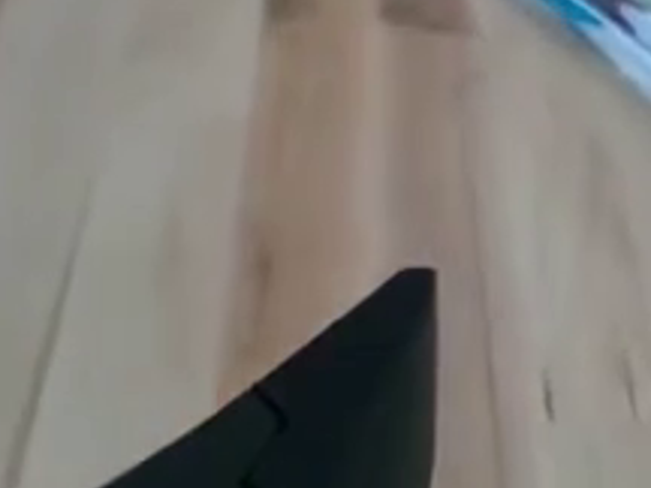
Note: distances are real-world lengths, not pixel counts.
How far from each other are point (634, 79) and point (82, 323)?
0.741 feet

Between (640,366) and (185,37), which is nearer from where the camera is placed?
(640,366)

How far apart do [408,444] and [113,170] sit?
0.240m

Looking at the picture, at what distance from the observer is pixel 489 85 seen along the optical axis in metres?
0.363

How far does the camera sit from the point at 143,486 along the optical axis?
0.069 m

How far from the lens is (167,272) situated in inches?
11.54

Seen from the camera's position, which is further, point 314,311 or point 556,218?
point 556,218

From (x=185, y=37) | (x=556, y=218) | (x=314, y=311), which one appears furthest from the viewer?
(x=185, y=37)

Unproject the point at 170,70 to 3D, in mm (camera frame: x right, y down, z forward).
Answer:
(-52, -60, 341)

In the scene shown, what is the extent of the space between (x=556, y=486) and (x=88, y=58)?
20.4cm

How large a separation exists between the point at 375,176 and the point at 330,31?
2.78 inches

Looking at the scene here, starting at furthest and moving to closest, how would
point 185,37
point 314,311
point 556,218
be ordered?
1. point 185,37
2. point 556,218
3. point 314,311

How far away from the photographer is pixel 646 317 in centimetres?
30.9

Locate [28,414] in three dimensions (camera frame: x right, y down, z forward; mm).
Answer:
(-72, 41, 263)

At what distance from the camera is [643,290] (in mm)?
315

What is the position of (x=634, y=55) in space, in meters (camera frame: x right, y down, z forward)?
(0.123, -0.075, 0.375)

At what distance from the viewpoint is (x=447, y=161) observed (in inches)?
13.23

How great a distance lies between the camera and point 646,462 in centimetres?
27.8

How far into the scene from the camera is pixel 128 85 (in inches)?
13.18

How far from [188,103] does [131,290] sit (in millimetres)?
75

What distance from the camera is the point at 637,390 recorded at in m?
0.292
